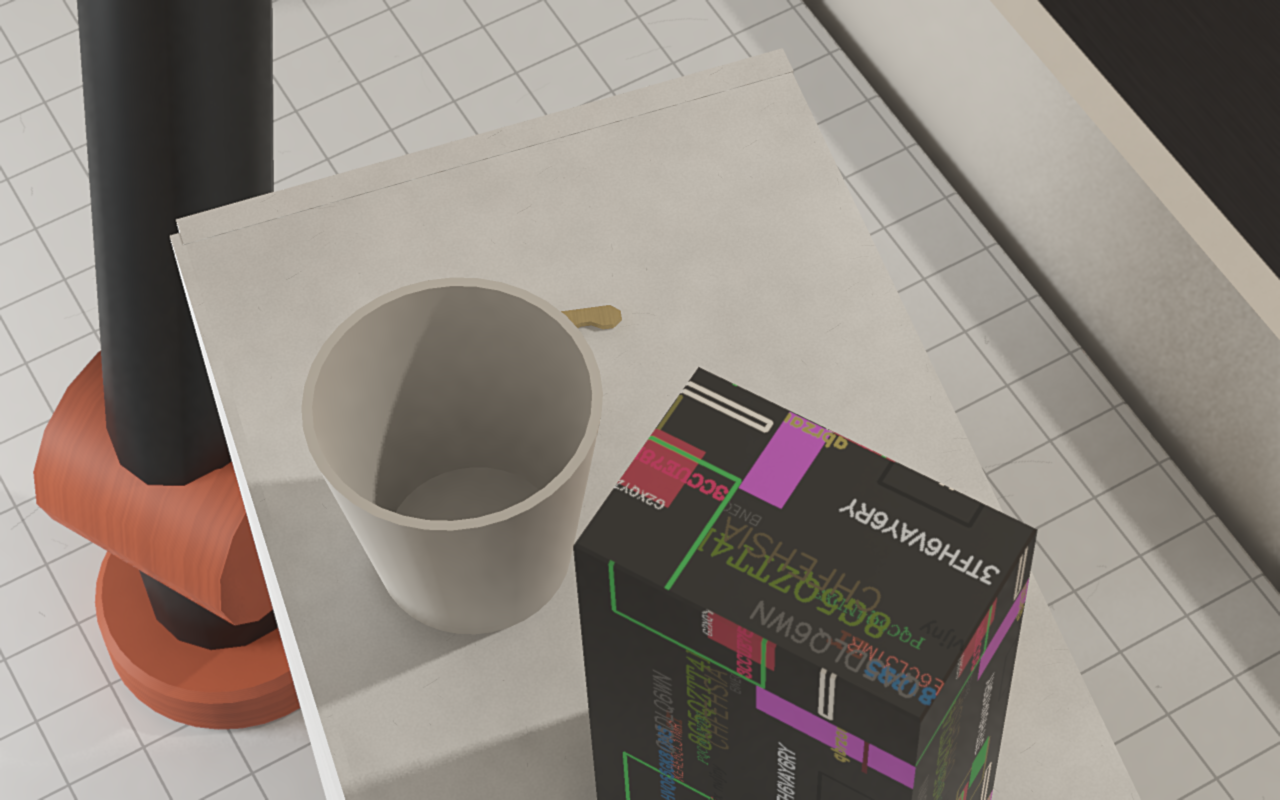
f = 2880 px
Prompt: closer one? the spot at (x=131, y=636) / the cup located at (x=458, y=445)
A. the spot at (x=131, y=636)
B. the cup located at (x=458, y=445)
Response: B

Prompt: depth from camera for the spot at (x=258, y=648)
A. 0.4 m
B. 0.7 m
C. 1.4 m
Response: C

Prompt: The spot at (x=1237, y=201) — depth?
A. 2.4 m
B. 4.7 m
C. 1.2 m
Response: A

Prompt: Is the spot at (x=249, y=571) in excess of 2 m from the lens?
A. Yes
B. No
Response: B

